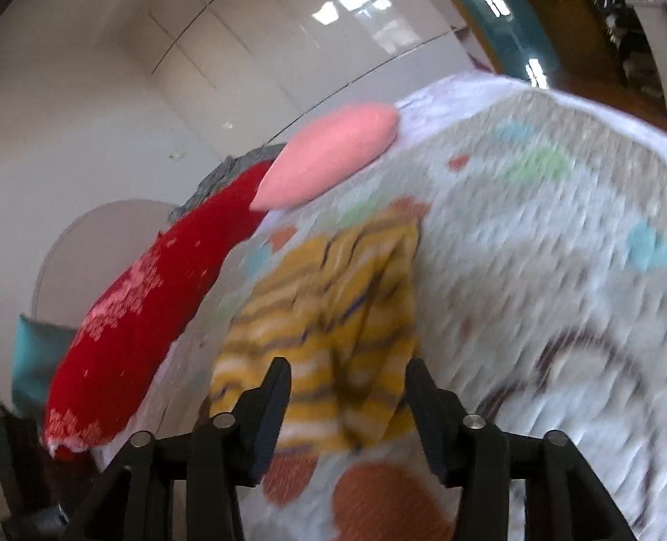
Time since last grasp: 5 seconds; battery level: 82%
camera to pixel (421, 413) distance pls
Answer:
Its depth is about 8.1 centimetres.
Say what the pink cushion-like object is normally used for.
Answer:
Resting your head
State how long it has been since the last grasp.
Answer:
It has been 5 seconds since the last grasp.
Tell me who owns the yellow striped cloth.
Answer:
Can't tell from the photo
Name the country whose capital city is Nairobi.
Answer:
Kenya
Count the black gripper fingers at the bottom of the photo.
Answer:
There are two black gripper fingers.
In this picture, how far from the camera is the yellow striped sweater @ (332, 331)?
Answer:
It's roughly 18.7 centimetres from the lens.
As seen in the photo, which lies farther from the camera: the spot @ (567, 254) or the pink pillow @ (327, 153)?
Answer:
The pink pillow is the farther one.
